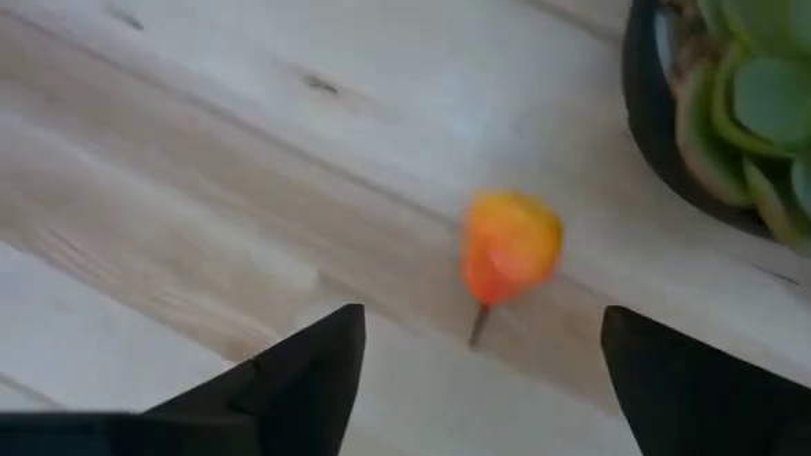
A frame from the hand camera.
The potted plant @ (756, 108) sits 70 millimetres from the gripper's fingertips.
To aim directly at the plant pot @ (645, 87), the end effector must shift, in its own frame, up.
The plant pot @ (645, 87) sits 66 millimetres from the gripper's fingertips.
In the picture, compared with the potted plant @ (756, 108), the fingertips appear lower.
